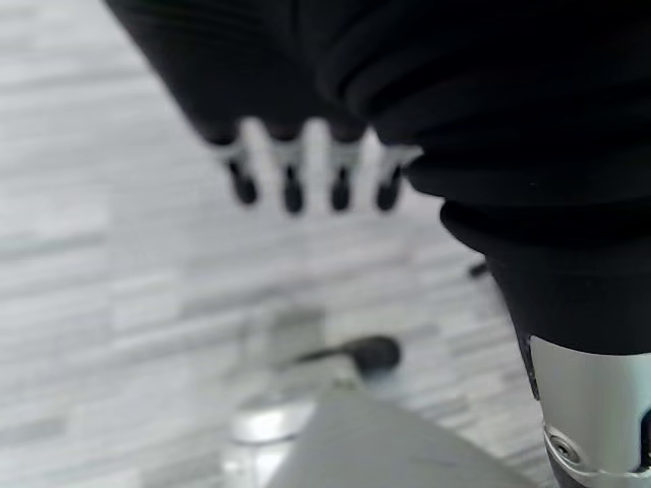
The image puts the spot at pixel <208, 448> at a depth of 47.0 centimetres.
Relative to the camera, the spot at pixel <476, 393> is deeper than the spot at pixel <588, 204> by 47.5 centimetres.
The image puts the spot at pixel <173, 39> at a depth of 7.3 centimetres.
The spot at pixel <323, 226> has a depth from the camera of 58.1 centimetres.
In this image, the depth of the spot at pixel <400, 317> is roughly 55.5 centimetres.
The range from the camera to the spot at pixel <547, 336> is 9.5 centimetres.
The distance of the spot at pixel <476, 393> from the spot at pixel <323, 226> is about 39.1 centimetres.
